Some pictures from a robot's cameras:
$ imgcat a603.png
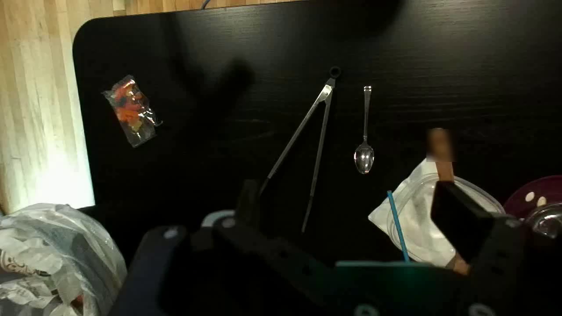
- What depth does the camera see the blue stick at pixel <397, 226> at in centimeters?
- The blue stick at pixel <397, 226> sits about 53.9 cm away.
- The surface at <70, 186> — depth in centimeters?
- Somewhere near 180.6 cm.
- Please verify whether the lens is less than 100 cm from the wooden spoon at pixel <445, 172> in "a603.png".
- Yes.
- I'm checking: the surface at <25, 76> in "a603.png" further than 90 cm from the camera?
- Yes.
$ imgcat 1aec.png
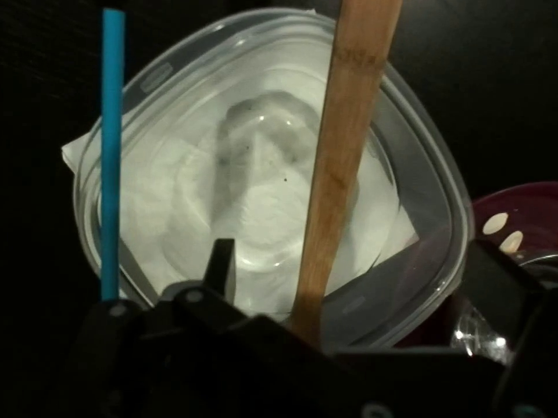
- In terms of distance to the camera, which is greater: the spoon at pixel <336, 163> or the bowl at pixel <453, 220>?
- The bowl, by depth.
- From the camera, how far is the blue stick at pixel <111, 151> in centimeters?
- The depth is 15.2 cm.
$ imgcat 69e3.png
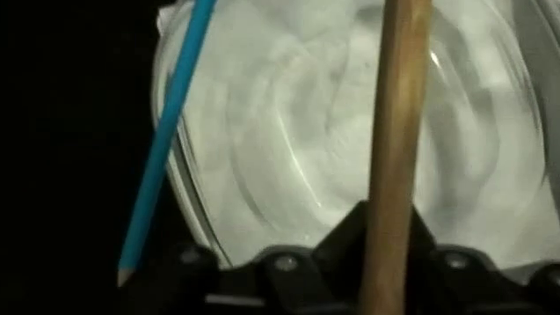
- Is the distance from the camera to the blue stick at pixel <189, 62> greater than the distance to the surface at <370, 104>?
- No.
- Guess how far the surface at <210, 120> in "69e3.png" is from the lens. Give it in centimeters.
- 33.2 cm.
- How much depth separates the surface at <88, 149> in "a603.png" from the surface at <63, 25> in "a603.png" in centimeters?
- Close to 85.2 cm.
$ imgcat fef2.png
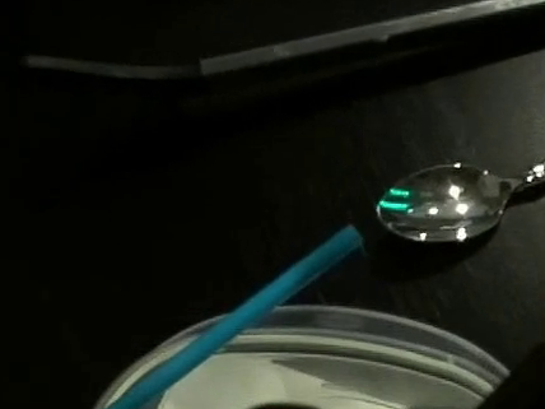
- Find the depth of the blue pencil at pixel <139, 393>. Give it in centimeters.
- Approximately 28.9 cm.
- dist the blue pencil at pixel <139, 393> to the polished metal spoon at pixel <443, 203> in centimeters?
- Approximately 16.1 cm.
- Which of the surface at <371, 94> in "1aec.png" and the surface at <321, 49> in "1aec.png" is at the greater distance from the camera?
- Farther: the surface at <321, 49> in "1aec.png"
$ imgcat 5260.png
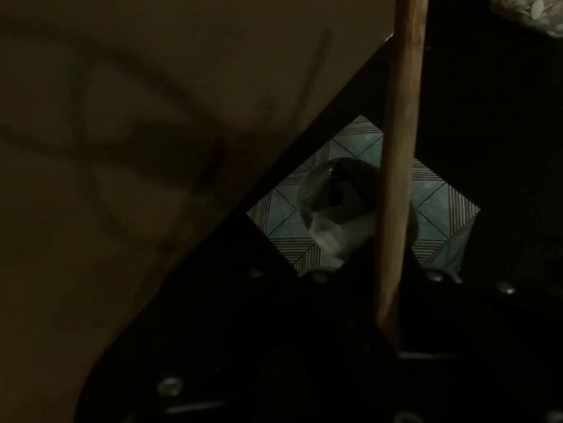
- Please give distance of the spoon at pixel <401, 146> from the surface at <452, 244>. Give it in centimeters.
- The distance is about 17.3 cm.
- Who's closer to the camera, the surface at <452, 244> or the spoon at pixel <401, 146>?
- The spoon at pixel <401, 146>.
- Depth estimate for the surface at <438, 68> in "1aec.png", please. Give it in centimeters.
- It's roughly 25.7 cm from the lens.
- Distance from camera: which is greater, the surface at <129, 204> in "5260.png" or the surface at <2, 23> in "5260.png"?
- The surface at <129, 204> in "5260.png", it's more distant.
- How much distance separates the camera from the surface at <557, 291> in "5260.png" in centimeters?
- Estimated at 34.7 cm.
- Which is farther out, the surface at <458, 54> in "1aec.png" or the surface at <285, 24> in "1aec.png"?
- The surface at <458, 54> in "1aec.png", I'd say.
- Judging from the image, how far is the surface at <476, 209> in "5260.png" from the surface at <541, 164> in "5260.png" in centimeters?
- Somewhere around 18.3 cm.
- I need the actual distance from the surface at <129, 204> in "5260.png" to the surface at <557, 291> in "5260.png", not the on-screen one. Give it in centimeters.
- The distance is about 35.8 cm.
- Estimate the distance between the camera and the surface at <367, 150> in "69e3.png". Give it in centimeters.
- 32.2 cm or so.
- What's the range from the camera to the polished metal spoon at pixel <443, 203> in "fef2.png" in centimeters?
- It's roughly 38.8 cm from the lens.
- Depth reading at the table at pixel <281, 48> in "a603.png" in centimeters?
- 61.6 cm.
